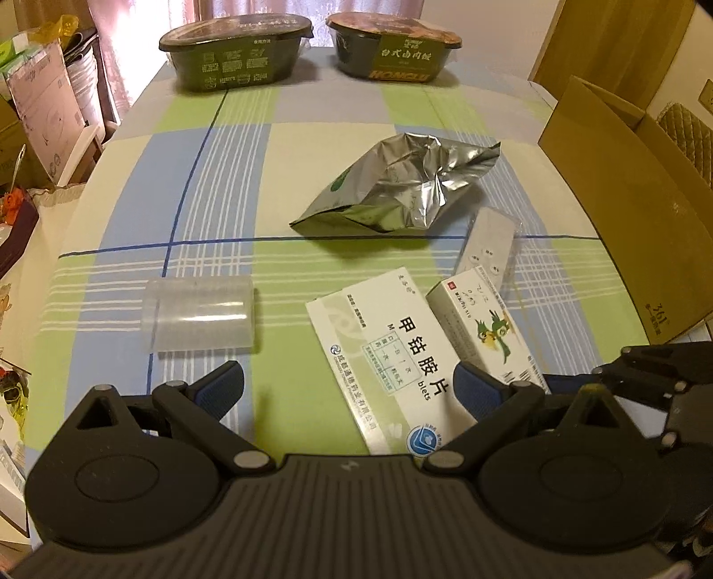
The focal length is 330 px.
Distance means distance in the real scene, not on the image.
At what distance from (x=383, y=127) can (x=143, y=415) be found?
373mm

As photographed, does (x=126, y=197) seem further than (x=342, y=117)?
No

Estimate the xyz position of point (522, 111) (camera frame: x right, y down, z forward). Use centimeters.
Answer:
(29.5, -30.7, 46.6)

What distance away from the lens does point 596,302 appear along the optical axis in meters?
0.271

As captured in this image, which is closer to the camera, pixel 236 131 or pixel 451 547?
pixel 451 547

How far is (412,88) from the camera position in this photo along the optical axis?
1.415 ft

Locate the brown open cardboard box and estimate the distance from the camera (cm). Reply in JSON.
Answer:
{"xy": [624, 214], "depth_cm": 27.8}

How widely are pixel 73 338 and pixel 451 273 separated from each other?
0.309 m

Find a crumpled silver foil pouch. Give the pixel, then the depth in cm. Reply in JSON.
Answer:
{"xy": [401, 187], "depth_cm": 23.9}

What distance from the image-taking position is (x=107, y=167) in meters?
0.279

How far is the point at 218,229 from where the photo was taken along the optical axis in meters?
0.255

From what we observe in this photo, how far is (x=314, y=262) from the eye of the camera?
251 millimetres

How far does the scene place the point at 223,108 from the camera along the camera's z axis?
0.348 meters

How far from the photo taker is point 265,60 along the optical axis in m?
0.348

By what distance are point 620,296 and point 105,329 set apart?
48.7cm

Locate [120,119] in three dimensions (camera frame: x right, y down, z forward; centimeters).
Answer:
(-106.7, -77.5, 111.1)

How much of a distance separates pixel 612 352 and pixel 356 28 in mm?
480

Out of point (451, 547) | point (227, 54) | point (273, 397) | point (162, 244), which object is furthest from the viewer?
point (227, 54)

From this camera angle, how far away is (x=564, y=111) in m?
0.337
